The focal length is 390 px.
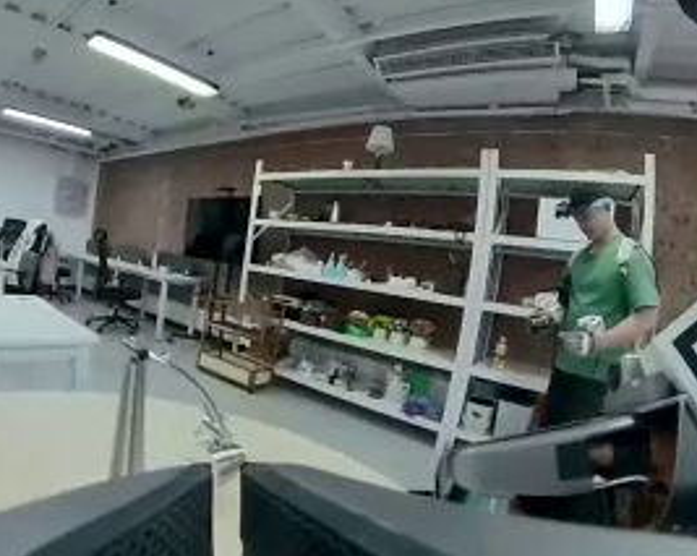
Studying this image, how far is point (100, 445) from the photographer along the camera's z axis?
55.4 centimetres

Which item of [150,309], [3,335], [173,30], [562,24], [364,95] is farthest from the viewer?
[150,309]

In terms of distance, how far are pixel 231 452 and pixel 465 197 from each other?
3.222 meters

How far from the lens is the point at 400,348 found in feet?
10.181

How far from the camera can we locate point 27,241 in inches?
127.22

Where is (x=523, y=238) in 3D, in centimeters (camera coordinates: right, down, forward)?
(112.7, -24.4, 257.4)

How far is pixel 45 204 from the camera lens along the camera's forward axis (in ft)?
14.947

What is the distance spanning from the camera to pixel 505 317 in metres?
3.121

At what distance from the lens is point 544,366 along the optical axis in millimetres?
2978

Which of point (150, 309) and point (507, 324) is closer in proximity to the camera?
point (507, 324)

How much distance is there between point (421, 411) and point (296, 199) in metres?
2.394

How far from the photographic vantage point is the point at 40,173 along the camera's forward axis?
444.1cm

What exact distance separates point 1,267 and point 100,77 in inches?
96.87

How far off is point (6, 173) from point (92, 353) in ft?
11.193

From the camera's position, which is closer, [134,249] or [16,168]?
[16,168]

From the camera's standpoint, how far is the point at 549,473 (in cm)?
20.1

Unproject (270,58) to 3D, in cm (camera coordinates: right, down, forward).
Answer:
(-59.5, -192.2, 314.0)

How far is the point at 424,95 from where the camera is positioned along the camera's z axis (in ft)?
10.447

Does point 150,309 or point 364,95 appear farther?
point 150,309

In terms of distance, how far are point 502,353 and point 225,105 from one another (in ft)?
12.982

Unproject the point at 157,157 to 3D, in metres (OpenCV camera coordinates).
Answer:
(-2.815, -1.875, 5.343)

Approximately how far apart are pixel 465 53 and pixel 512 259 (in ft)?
5.100

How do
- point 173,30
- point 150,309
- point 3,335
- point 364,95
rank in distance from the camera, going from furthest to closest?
point 150,309, point 364,95, point 173,30, point 3,335
